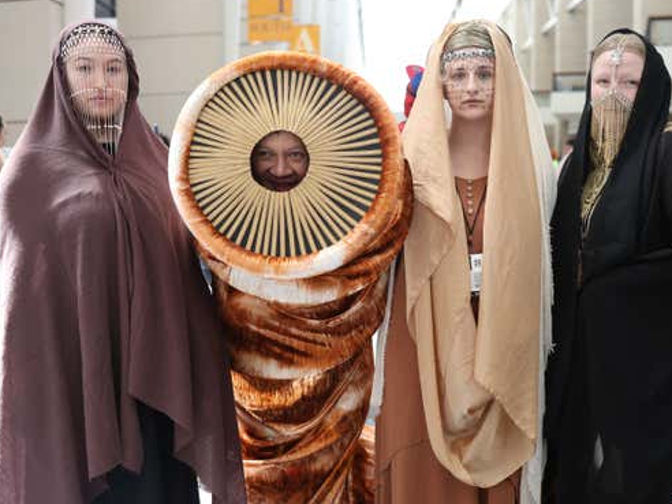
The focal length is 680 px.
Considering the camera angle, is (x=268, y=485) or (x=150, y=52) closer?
(x=268, y=485)

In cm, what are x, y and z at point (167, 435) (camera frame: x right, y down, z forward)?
(-45, 49, 184)

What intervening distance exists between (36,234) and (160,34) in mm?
7642

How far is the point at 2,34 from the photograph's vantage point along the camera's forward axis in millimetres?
5061

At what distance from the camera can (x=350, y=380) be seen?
188cm

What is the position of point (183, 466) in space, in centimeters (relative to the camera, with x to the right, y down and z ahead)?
(-42, 59, 188)

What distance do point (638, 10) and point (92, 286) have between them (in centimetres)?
1859

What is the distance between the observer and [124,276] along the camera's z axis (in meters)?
1.72

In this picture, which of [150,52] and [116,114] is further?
[150,52]

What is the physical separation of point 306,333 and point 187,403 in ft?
1.12

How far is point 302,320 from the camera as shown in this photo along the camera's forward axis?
5.72ft

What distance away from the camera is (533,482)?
1.88 metres

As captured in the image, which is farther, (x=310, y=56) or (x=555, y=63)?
(x=555, y=63)

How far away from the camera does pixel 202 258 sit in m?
1.76

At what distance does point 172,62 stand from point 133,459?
778cm

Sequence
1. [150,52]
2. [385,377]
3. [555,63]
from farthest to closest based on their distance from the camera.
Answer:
[555,63] → [150,52] → [385,377]

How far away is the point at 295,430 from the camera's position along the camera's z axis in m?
1.87

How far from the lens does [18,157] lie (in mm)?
1742

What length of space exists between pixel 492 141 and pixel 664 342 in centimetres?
72

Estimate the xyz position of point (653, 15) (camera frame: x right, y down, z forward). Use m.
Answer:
(7.43, -5.53, 15.57)

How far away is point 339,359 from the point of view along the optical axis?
179 cm

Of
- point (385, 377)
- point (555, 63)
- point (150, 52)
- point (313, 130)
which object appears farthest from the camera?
point (555, 63)

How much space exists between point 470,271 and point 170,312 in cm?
80
